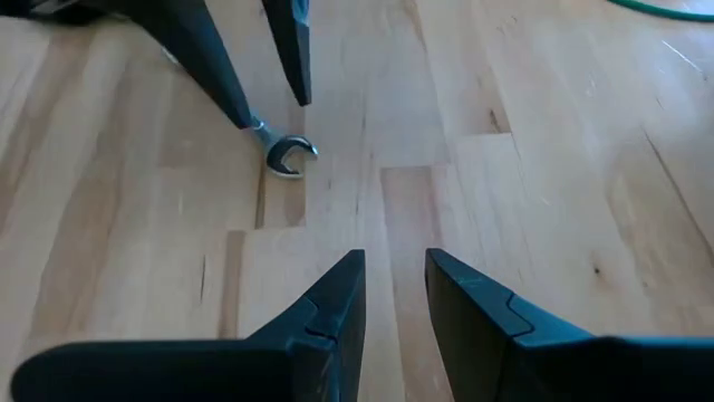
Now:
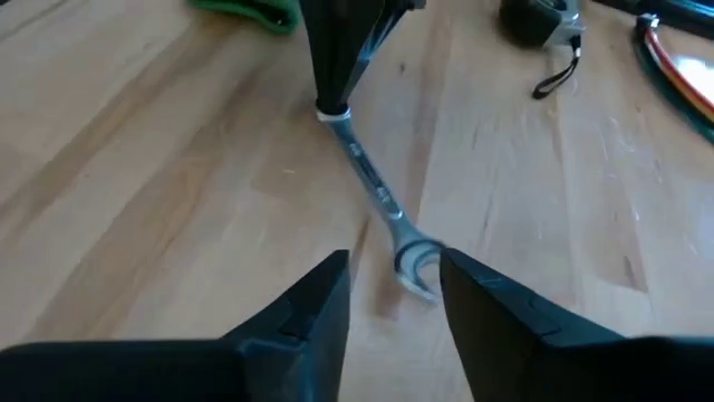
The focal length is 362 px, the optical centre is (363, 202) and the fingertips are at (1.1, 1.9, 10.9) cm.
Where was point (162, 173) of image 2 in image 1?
[81, 184]
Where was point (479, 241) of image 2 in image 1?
[360, 143]
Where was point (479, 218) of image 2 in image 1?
[357, 122]
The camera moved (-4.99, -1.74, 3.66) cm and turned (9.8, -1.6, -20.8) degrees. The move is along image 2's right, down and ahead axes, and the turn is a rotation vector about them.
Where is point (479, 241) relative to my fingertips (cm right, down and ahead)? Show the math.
Same point in image 1: (360, 143)
Lens distortion: small
With the camera's turn undone = (360, 143) rotated by (-9.8, 1.6, 20.8) degrees = (380, 209)
Disparity in x = 380 − 479 = -99 px
Pixels from centre = 380 − 363 = 17 px
Depth = (focal length × move right − pixels from centre × move ahead) ÷ disparity = (362 × (-4.99) − 17 × 3.66) ÷ (-99) = (-1806.38 − 62.22) ÷ (-99) = -1868.6 ÷ (-99) = 18.9 cm
Right of the camera = (x − centre x) × depth ÷ focal length = (479 − 363) × 18.9 ÷ 362 = 6.1 cm
Down from the camera = (y − centre y) × depth ÷ focal length = (241 − 202) × 18.9 ÷ 362 = 2.0 cm
From the fingertips = (right, down, depth) − fingertips = (6.1, 2.0, 18.9) − (1.1, 1.9, 10.9) = (5.0, 0.1, 8.0) cm
Would the fingertips close on that exact spot? no
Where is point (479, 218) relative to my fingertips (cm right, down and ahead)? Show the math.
Same point in image 1: (357, 122)
Lens distortion: small
With the camera's turn undone = (357, 122) rotated by (-9.8, 1.6, 20.8) degrees = (384, 189)
Disparity in x = 384 − 479 = -95 px
Pixels from centre = 384 − 363 = 21 px
Depth = (focal length × move right − pixels from centre × move ahead) ÷ disparity = (362 × (-4.99) − 21 × 3.66) ÷ (-95) = (-1806.38 − 76.86) ÷ (-95) = -1883.24 ÷ (-95) = 19.8 cm
Right of the camera = (x − centre x) × depth ÷ focal length = (479 − 363) × 19.8 ÷ 362 = 6.3 cm
Down from the camera = (y − centre y) × depth ÷ focal length = (218 − 202) × 19.8 ÷ 362 = 0.9 cm
From the fingertips = (right, down, depth) − fingertips = (6.3, 0.9, 19.8) − (1.1, 1.9, 10.9) = (5.2, -1.0, 8.9) cm
Would the fingertips close on that exact spot? no
